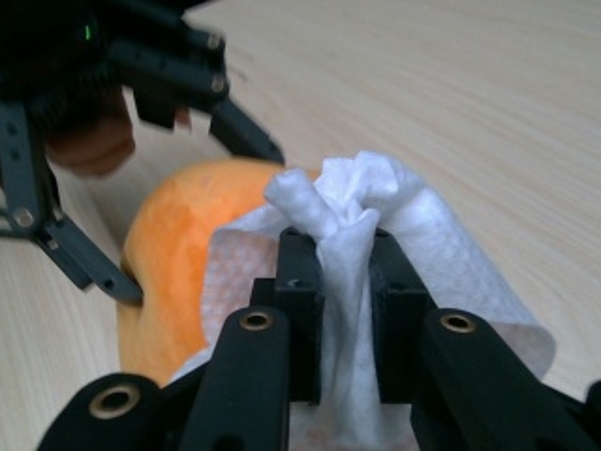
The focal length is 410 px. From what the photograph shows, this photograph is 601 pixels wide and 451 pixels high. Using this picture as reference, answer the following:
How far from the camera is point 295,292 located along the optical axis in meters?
0.073

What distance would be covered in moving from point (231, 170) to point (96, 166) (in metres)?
0.088

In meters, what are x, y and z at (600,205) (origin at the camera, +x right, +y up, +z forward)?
(0.171, 0.011, 0.234)

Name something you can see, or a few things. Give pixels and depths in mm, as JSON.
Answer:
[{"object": "crumpled white wipe", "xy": [346, 233], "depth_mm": 90}]

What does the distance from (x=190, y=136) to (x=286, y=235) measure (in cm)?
25.5

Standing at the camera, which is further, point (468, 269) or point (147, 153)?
point (147, 153)

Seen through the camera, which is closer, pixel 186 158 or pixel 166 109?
pixel 166 109

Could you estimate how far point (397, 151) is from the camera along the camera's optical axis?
0.284m

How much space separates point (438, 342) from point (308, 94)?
310mm

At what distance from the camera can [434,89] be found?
330 millimetres

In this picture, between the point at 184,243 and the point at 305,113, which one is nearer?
the point at 184,243

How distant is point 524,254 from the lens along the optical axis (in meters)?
0.218

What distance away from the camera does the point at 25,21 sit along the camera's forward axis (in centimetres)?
14.5

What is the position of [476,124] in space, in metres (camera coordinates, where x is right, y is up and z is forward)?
(0.126, 0.072, 0.295)

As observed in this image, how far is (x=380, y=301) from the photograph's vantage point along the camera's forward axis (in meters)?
0.078

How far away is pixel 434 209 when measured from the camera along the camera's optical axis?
0.117 metres

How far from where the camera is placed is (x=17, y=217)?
0.140 meters

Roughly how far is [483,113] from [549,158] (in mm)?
61
